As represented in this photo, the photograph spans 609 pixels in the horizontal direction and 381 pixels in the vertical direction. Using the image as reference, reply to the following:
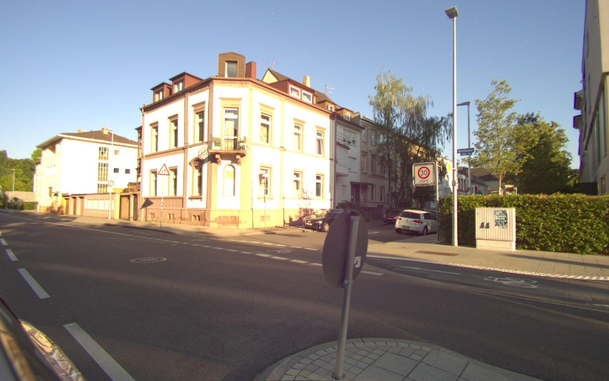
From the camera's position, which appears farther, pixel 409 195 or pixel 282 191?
pixel 409 195

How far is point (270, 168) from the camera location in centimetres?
2222

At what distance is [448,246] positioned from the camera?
11873 mm

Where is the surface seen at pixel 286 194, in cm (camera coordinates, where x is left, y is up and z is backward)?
(96, -34, -2347)

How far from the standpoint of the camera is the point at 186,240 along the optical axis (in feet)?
45.2

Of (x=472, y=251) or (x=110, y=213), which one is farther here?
(x=110, y=213)

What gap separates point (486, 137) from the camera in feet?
42.8

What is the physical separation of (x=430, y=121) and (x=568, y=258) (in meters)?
30.1

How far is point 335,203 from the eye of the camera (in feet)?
92.4

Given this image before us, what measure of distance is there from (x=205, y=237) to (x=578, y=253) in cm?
1482

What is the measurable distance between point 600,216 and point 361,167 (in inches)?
1134

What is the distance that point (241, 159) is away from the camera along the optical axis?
67.0ft

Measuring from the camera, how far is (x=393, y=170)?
123ft

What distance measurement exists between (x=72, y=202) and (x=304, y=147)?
34.3m

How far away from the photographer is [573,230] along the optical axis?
32.1 feet

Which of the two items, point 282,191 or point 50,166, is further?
point 50,166

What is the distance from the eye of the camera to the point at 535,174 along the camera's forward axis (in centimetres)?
1877

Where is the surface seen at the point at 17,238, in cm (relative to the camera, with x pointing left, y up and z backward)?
(1227, -207, -1378)

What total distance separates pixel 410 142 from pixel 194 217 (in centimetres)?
2626

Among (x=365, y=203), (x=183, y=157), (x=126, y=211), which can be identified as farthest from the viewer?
(x=365, y=203)

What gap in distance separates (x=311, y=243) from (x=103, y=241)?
334 inches

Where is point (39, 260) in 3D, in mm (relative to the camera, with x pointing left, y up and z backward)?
(6603, -1746, -8019)

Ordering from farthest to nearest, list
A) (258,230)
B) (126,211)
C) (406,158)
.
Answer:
(406,158) → (126,211) → (258,230)
